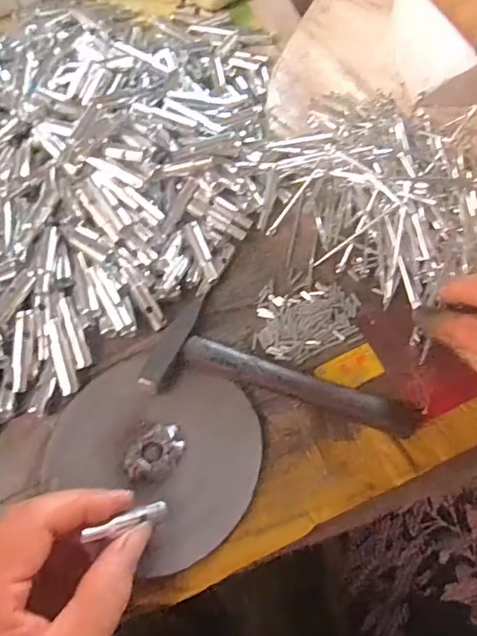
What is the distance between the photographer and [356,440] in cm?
33.3

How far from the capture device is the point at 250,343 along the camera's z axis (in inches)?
14.58

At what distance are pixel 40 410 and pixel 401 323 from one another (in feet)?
0.832

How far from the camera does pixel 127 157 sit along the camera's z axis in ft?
1.257

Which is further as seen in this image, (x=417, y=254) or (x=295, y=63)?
(x=295, y=63)

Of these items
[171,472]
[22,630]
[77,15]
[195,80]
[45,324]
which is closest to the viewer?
[22,630]

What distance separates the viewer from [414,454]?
1.077 feet

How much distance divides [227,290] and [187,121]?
0.145m

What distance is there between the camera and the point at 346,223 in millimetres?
390

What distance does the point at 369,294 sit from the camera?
0.383 metres

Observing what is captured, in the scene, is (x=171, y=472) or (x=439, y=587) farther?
(x=439, y=587)

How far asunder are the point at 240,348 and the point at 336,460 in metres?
0.099

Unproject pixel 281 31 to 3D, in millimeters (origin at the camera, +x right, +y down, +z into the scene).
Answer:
(48, -320, 532)

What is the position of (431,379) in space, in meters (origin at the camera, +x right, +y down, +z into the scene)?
(0.134, 0.042, 0.348)

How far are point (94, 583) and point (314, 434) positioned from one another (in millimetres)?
146

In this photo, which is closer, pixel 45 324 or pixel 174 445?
pixel 174 445

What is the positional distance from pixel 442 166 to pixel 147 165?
22.6cm

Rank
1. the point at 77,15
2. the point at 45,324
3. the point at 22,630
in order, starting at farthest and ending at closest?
the point at 77,15
the point at 45,324
the point at 22,630

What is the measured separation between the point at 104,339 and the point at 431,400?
230mm

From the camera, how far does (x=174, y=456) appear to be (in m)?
0.327

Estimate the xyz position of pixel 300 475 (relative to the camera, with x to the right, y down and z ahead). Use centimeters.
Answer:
(3.9, 9.6, 32.3)

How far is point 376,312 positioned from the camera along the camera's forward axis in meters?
0.377

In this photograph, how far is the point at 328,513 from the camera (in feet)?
1.034
